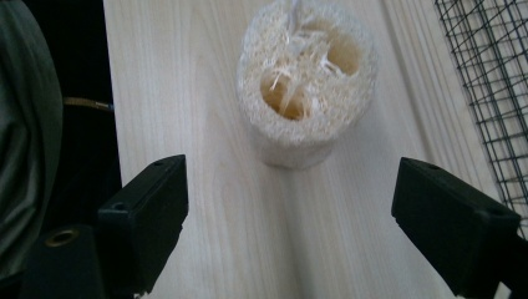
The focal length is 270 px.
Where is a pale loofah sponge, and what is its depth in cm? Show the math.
Location: (306, 71)
Endpoints: (238, 72), (370, 97)
Apparent span = sqrt((370 - 238)^2 + (97 - 72)^2) = 134 px
True span: about 5.6 cm
Distance = focal length * true span / apparent span = 270 * 5.6 / 134 = 11.3 cm
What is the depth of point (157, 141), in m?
0.189
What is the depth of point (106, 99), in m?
0.326
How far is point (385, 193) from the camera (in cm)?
17.7
